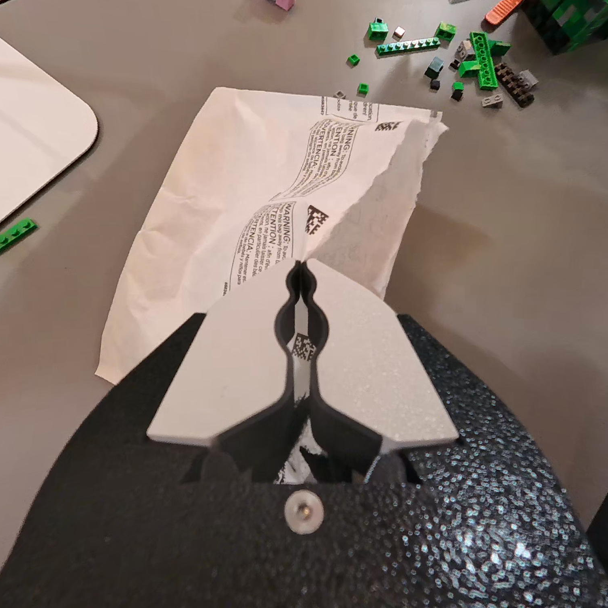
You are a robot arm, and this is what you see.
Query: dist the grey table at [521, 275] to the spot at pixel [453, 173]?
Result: 10.2 cm
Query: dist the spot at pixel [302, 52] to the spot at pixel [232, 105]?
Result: 9.3 cm
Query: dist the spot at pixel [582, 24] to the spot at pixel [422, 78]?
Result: 15.9 cm
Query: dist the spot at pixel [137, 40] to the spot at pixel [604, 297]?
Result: 44.0 cm
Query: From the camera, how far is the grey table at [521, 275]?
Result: 26.6 cm
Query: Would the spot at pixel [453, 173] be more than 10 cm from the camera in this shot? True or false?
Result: True
